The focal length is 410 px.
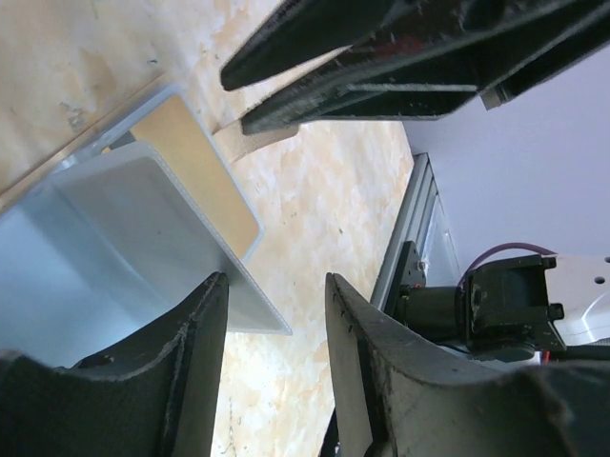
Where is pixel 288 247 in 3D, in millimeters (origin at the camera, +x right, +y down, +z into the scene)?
(-12, 13, 288)

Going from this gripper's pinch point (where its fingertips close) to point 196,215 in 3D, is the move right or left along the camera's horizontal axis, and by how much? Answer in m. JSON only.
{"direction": "left", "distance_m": 0.024}

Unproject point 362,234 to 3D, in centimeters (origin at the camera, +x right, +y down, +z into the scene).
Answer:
(5.6, 0.6, 40.9)

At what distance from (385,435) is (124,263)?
12.7 cm

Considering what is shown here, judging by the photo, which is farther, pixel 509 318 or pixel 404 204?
pixel 404 204

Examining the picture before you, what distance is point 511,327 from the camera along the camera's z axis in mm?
363

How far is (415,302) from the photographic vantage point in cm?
43.5

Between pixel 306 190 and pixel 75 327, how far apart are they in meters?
0.21

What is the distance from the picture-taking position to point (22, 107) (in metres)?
0.14

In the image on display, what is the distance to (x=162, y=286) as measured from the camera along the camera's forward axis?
6.50 inches

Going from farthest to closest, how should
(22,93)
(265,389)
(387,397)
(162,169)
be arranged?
(265,389) > (22,93) > (162,169) > (387,397)

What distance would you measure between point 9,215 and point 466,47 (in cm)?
15.6

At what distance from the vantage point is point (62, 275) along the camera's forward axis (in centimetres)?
13.8

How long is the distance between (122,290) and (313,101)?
0.10m

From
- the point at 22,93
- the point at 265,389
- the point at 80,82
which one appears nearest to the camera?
the point at 22,93

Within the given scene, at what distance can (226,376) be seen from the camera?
21.9 centimetres

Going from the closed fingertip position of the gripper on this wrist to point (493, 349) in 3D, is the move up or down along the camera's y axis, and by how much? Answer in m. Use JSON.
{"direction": "down", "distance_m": 0.089}

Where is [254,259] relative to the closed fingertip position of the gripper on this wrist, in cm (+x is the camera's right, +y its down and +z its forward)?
(-2.0, 0.0, 10.5)

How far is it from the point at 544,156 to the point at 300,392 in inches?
21.32

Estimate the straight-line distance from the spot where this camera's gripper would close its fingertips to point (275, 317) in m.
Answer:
0.02

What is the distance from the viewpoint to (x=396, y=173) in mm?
530

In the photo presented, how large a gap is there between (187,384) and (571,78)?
0.65 meters

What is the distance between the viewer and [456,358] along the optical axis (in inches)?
3.04

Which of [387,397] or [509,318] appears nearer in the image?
[387,397]

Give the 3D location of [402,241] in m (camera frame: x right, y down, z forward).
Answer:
(0.118, 0.016, 0.512)

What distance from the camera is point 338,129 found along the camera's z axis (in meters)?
0.39
